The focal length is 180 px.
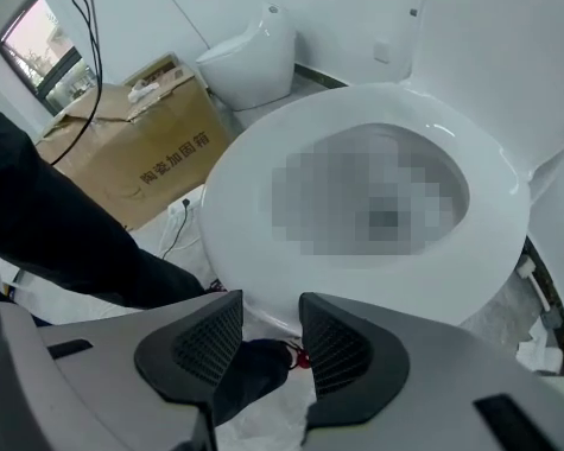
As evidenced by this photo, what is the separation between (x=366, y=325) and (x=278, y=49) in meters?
1.218

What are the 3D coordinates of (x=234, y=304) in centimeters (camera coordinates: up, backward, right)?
(-4.5, -9.7, -2.6)

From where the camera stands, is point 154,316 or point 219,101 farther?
point 219,101

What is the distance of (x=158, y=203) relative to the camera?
72.3cm

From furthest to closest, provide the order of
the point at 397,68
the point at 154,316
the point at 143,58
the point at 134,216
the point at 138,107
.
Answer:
the point at 143,58 > the point at 134,216 > the point at 397,68 > the point at 138,107 > the point at 154,316

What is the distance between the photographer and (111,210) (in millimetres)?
612

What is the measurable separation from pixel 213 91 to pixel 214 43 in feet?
1.952

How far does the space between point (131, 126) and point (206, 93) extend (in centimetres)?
29.8

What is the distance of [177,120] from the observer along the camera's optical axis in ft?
1.728

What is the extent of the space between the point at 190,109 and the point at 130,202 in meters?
0.485

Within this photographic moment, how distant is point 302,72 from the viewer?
1.117m

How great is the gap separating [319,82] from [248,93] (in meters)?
0.527

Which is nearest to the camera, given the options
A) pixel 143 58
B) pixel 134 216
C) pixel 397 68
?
pixel 397 68

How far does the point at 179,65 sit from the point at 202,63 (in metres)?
0.129

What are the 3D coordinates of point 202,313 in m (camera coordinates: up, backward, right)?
(-0.042, -0.077, -0.037)

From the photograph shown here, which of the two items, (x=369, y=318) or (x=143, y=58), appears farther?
(x=143, y=58)

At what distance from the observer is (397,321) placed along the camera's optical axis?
69mm

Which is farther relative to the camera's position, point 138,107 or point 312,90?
point 312,90

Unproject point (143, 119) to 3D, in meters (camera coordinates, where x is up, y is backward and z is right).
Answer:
(0.359, -0.460, -0.484)

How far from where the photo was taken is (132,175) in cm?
57.1

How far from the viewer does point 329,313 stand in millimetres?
82

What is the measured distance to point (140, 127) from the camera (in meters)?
0.474

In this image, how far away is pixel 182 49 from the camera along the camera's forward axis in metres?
0.893
